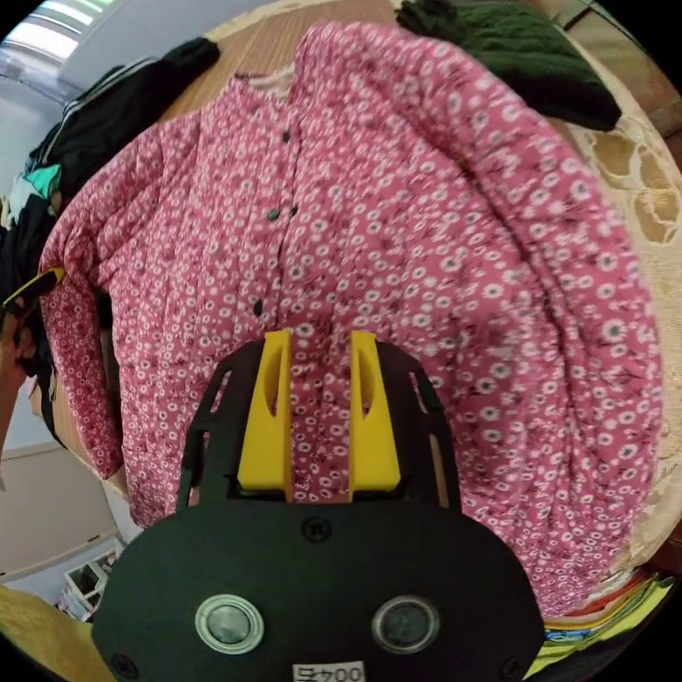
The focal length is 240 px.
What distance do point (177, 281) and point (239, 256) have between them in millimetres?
115

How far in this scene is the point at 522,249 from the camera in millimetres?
167

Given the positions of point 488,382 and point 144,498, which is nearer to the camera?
point 488,382

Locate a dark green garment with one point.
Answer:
[513, 51]

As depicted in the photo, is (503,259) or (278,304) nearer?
(503,259)

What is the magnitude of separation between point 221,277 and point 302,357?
14.1 centimetres

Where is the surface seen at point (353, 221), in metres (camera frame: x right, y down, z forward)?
(0.014, -0.124, 0.237)

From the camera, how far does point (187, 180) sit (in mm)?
307

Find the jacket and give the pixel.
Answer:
[390,208]

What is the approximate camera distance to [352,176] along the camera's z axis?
9.31 inches

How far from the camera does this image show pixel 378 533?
0.044 meters

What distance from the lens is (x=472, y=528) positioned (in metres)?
0.044

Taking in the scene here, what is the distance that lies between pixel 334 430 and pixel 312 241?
0.200m

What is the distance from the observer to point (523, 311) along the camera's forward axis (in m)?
0.183

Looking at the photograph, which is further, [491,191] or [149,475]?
[149,475]

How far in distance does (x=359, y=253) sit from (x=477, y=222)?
0.378 ft

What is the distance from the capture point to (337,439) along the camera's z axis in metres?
0.242

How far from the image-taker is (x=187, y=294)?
28.7 centimetres

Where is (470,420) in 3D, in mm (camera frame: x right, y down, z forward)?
(123, 74, 207)
